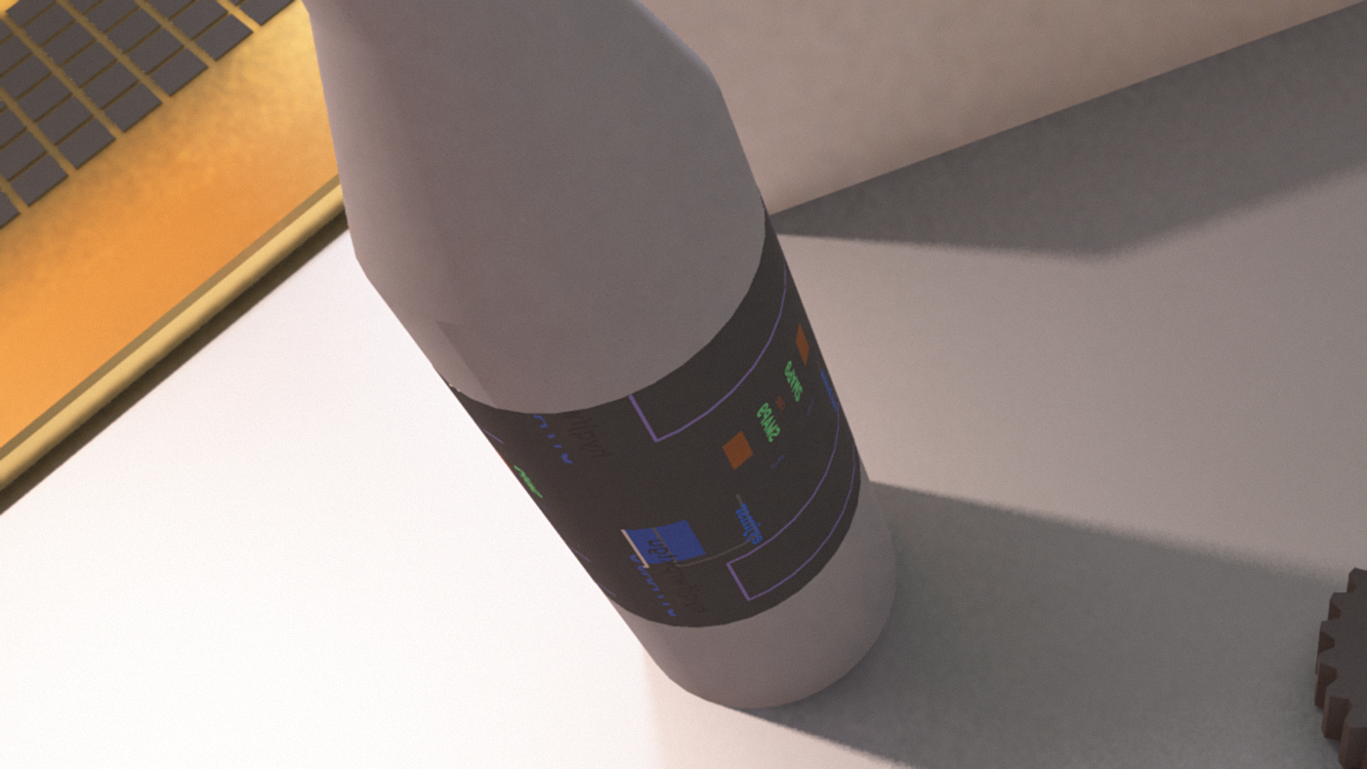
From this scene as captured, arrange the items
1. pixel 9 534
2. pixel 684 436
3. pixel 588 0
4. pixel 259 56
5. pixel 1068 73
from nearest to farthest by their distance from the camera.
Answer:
1. pixel 588 0
2. pixel 684 436
3. pixel 1068 73
4. pixel 9 534
5. pixel 259 56

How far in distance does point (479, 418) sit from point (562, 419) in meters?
0.019

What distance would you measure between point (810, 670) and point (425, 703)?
0.093 m

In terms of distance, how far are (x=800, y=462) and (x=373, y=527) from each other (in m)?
0.152

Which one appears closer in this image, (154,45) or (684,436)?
(684,436)

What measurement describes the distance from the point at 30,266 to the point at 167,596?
0.137 metres

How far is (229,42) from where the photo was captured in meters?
0.486

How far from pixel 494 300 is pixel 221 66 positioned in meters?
0.322

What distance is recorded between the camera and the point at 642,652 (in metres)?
0.325

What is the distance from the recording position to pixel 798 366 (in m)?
0.245

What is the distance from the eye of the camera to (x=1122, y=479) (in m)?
0.314

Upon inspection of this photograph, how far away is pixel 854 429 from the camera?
34.1 cm

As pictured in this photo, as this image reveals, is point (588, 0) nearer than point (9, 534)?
Yes

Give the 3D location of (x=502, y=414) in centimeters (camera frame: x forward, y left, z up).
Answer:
(22.5, 2.8, -0.5)

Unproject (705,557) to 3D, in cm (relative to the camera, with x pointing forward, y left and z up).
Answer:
(25.7, -0.4, -3.0)

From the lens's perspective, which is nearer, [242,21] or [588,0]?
[588,0]

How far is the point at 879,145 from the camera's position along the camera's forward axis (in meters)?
0.376

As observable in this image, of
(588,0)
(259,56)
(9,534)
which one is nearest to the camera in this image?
(588,0)

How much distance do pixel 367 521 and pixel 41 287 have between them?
15.1cm

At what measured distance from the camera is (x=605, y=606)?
33.4 cm

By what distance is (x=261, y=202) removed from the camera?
1.427ft

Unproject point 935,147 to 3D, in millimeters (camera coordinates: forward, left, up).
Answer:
(380, -66, 62)

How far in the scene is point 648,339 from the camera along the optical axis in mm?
211
